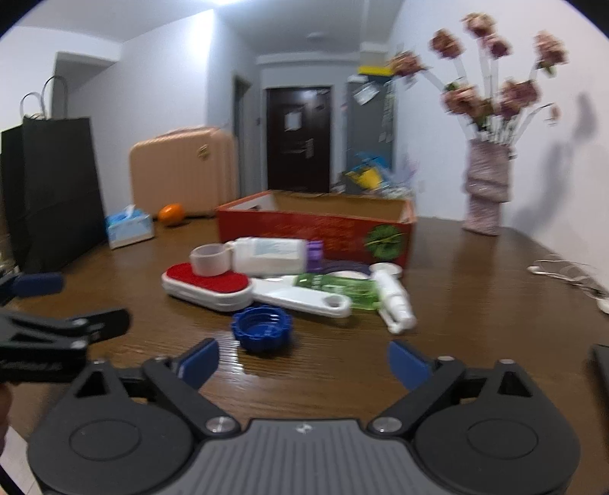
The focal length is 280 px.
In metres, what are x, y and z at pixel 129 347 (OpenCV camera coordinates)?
(-0.167, 0.069, 0.225)

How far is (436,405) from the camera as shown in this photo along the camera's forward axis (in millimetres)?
65

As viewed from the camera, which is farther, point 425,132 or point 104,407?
point 425,132

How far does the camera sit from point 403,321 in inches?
9.72

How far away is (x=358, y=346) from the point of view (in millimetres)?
241

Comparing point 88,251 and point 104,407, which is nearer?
point 104,407

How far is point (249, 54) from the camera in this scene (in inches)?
126.49

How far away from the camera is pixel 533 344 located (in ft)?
0.720

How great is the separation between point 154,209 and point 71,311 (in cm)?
47.7

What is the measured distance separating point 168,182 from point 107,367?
0.701m

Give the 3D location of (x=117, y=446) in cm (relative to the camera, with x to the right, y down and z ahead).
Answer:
(-3.8, 3.5, 4.0)

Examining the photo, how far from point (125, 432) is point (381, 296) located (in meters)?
0.267

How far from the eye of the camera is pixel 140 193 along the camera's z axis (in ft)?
2.170

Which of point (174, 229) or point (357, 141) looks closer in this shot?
point (174, 229)

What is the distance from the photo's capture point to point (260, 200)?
59.2 centimetres

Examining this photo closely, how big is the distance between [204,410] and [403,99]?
279.8cm

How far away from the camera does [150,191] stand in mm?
658

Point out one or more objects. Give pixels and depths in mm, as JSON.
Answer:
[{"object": "small white spray bottle", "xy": [394, 301], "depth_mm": 267}, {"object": "green sachet", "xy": [339, 290], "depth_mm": 285}, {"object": "blue ribbed plastic bottle cap", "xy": [262, 330], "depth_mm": 237}, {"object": "purple cap", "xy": [315, 255], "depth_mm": 322}]
